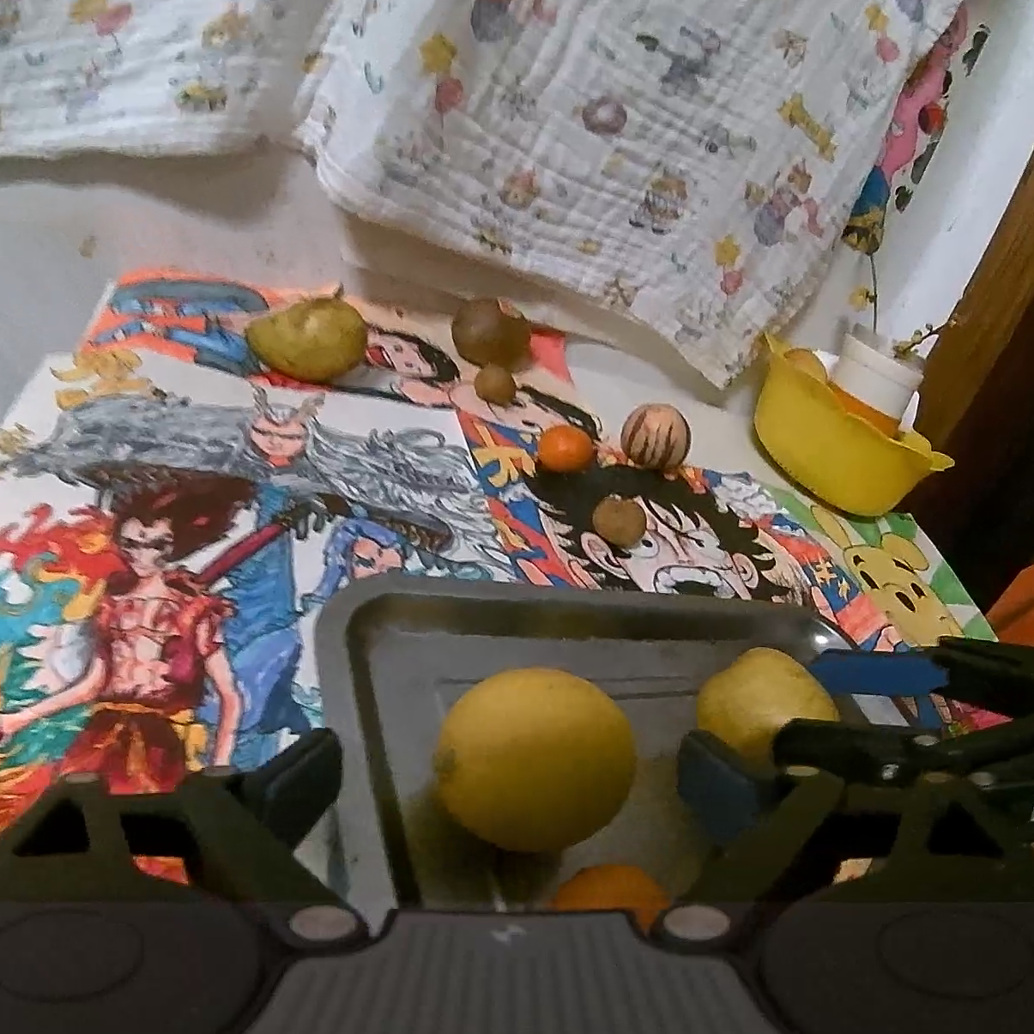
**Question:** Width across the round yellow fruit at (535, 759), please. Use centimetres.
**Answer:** 5.8 centimetres

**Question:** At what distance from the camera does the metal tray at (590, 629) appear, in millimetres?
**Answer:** 285 millimetres

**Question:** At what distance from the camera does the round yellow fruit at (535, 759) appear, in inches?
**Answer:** 6.5 inches

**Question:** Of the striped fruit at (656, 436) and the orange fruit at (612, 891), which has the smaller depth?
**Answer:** the orange fruit

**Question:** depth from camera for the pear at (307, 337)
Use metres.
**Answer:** 0.337 metres

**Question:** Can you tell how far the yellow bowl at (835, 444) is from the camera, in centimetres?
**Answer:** 48.9 centimetres

